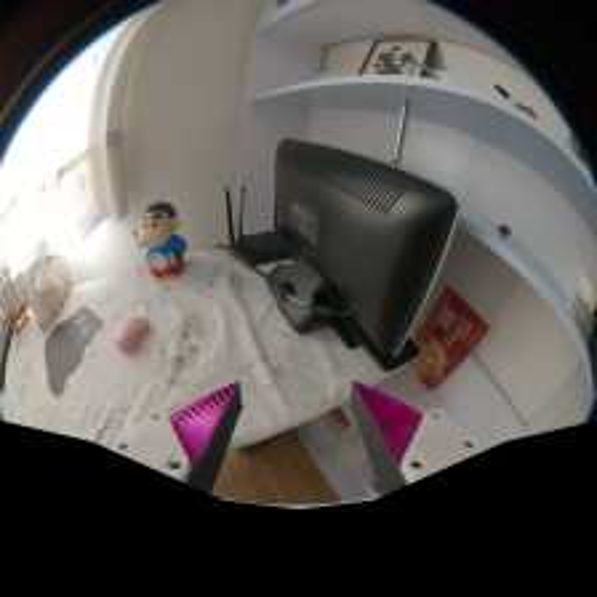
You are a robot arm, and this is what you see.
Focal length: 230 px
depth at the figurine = 545 mm
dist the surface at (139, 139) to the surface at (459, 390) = 1413 mm
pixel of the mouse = (131, 339)
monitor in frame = Yes
